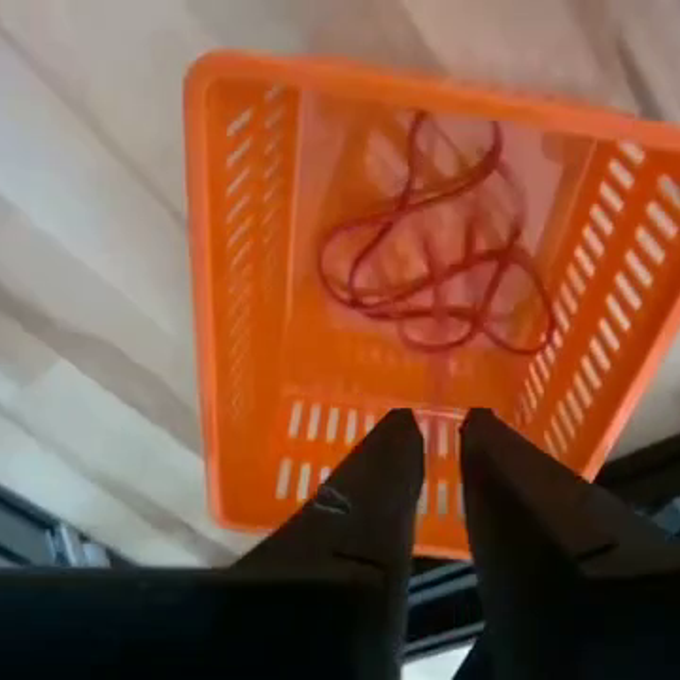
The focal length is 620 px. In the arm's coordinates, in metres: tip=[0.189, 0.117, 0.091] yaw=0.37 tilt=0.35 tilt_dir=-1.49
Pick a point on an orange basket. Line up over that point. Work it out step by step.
Orange basket: pixel (639, 187)
Spot straight below the gripper: (459, 188)
Gap right in the picture ≈ 0.044 m
Gap up in the picture ≈ 0.014 m
Picture right, in the arm's axes = (cos(yaw), sin(yaw)) = (cos(0.37), sin(0.37)) = (0.932, 0.362)
Picture up, in the arm's axes = (-sin(yaw), cos(yaw)) = (-0.362, 0.932)
Move = gap right · picture right + gap up · picture up = 0.044 · (0.932, 0.362) + 0.014 · (-0.362, 0.932) = (0.036, 0.029) m
New position = tip + move = (0.189, 0.117) + (0.036, 0.029) = (0.225, 0.146) m
Length of the move = √(0.036² + 0.029²) = 0.046 m
Lined up to begin with (within 0.02 m)? 0.046 ≥ 0.02, so no
